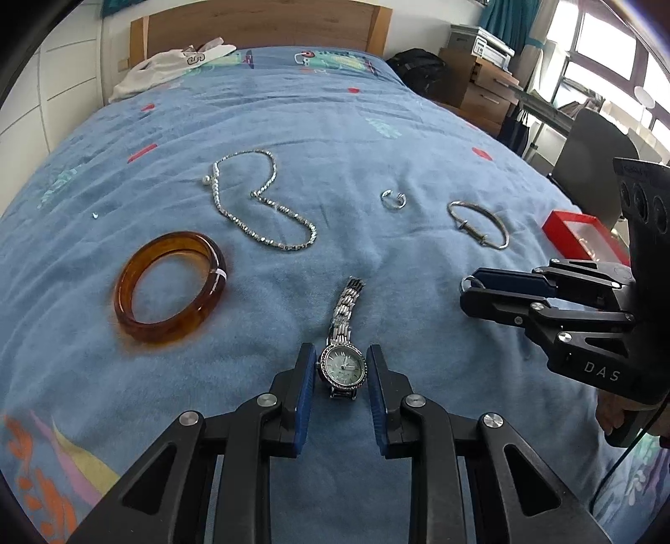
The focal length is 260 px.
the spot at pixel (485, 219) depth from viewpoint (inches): 9
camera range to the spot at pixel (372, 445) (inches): 4
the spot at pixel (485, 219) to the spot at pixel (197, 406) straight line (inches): 11
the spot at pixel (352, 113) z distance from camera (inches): 15
